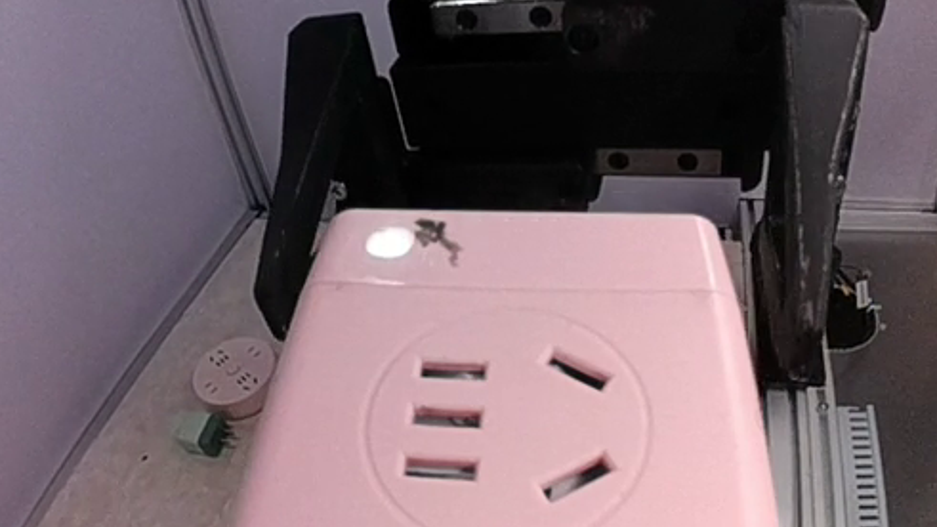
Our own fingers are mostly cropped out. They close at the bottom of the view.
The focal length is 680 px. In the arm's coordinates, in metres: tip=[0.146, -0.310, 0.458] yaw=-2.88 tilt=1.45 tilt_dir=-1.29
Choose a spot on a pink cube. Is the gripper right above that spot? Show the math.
Pink cube: pixel (512, 453)
Where the gripper would land: (499, 525)
Gap right in the image ≈ 0.007 m
Gap up in the image ≈ -0.012 m, after correcting for the viewing angle (in raw pixels, the point is above the landing spot)
Image right, in the arm's axes = (cos(yaw), sin(yaw)) = (cos(-2.88), sin(-2.88)) = (-0.966, -0.259)
Image up, in the arm's axes = (-sin(yaw), cos(yaw)) = (0.259, -0.966)
Move = gap right × image right + gap up × image up = 0.007 × (-0.966, -0.259) + (-0.012) × (0.259, -0.966) = (-0.010, 0.010) m
Goal = tip + move = (0.146, -0.310) + (-0.010, 0.010) = (0.136, -0.300) m
Distance to move = √((-0.010)² + 0.010²) = 0.014 m
Lined up (within 0.02 m)? 0.014 < 0.02, so yes
